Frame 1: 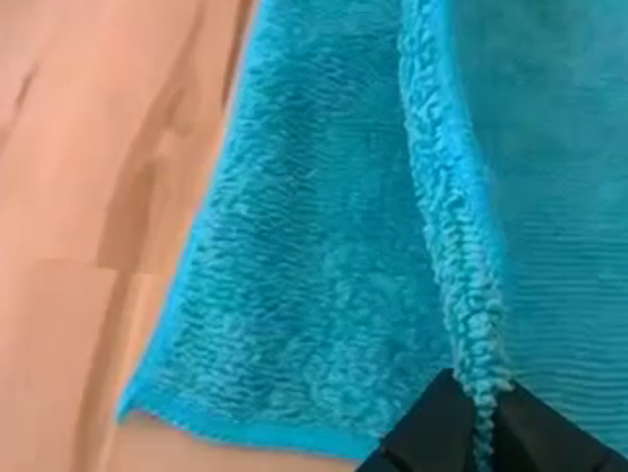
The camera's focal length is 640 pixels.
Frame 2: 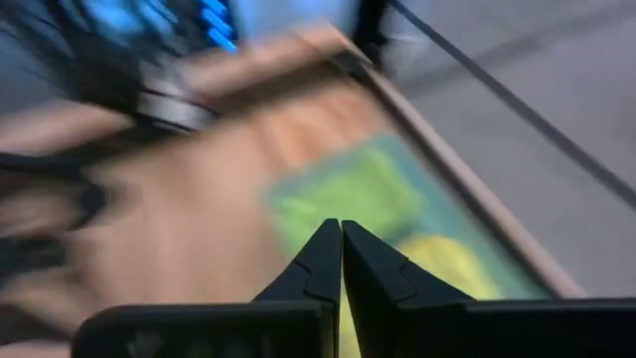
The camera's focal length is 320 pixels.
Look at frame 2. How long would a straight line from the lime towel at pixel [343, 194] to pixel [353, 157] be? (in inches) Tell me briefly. About 2.1 in apart.
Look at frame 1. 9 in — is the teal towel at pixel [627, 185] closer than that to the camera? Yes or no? yes
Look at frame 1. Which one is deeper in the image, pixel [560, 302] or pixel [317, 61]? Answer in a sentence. Pixel [317, 61] is farther.
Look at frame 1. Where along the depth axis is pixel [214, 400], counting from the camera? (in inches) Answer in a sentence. It's roughly 5.8 in from the lens.
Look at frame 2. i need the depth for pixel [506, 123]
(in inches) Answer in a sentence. Its depth is about 64.2 in.
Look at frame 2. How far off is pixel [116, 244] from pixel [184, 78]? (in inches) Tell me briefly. Somewhere around 12.9 in.
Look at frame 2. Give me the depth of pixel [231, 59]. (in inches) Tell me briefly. 25.0 in, roughly.
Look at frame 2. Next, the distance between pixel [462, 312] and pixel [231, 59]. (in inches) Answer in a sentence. It comes to 26.5 in.
